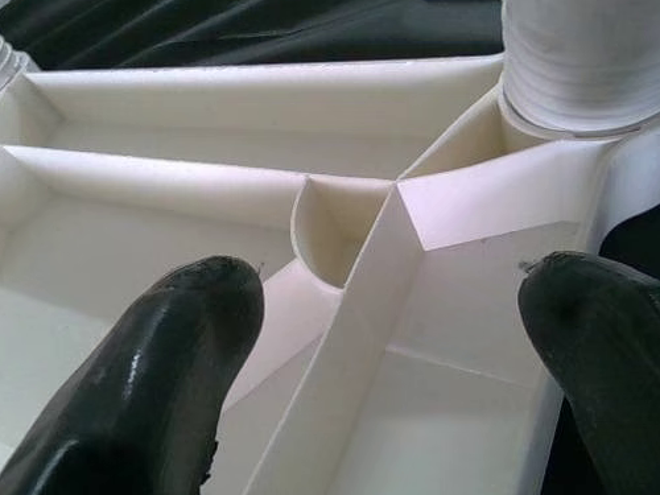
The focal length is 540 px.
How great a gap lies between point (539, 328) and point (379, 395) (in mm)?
60

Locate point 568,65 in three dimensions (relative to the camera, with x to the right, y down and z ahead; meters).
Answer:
(0.056, -0.043, 0.125)

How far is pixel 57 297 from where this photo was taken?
0.729 feet

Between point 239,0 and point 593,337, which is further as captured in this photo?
point 239,0

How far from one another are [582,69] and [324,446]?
111 mm

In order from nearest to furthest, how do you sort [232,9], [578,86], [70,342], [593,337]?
1. [593,337]
2. [578,86]
3. [70,342]
4. [232,9]

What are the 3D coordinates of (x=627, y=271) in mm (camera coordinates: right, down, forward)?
(44, 4, 78)

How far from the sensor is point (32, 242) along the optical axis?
0.828 feet

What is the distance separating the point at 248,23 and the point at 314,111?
0.121 metres

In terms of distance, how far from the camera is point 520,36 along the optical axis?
0.424 ft

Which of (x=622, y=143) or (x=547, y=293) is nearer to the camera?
(x=547, y=293)

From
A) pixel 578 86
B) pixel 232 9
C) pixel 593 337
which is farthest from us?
pixel 232 9

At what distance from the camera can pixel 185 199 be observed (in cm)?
21.6

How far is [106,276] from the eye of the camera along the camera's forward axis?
0.219 m

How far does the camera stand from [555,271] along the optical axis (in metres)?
0.089

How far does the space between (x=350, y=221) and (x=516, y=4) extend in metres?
0.077

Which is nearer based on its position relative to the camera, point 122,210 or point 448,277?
point 448,277

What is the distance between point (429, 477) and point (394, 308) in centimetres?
4.7

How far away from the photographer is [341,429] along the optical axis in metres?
0.138

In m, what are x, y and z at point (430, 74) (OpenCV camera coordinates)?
(0.033, -0.057, 0.176)

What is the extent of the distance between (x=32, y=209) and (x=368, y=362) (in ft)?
0.659

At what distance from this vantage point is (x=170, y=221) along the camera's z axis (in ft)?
0.735

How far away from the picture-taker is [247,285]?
9.4 centimetres
